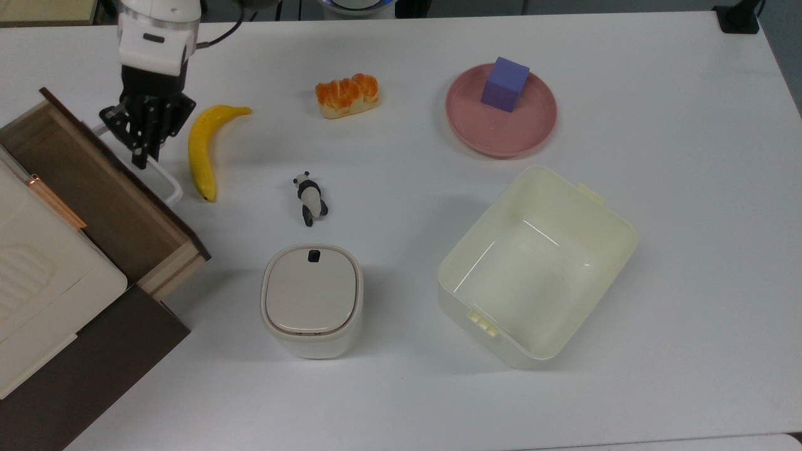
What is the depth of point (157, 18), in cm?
61.7
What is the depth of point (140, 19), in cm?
61.8
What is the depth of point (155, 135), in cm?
75.9
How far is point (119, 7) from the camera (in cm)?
62.8
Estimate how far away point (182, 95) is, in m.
0.757
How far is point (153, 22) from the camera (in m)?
0.620
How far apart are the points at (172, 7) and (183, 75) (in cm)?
9.5
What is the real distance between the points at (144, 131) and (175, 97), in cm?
6.1
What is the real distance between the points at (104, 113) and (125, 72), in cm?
5.7
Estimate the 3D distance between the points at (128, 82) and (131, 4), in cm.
9.8
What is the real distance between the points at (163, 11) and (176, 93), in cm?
11.1
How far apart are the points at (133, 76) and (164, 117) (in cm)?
7.8
